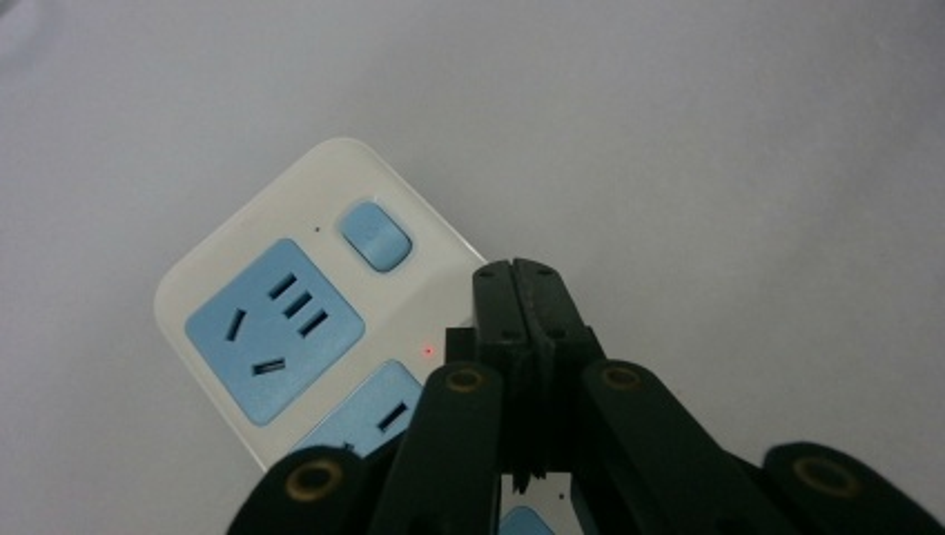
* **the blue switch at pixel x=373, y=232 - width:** 11 mm
